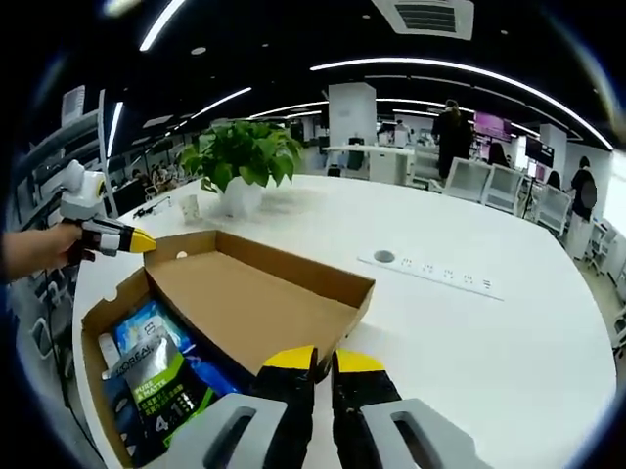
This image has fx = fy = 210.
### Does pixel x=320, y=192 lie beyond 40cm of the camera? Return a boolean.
True

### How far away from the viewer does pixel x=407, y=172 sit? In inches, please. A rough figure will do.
Approx. 110in.

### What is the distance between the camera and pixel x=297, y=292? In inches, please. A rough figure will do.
Approx. 9in.

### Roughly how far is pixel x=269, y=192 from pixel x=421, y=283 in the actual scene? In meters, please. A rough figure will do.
Approx. 0.69m.

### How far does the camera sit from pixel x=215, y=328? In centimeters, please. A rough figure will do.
Approx. 15cm.

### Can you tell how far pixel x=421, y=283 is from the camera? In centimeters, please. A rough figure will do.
Approx. 31cm.

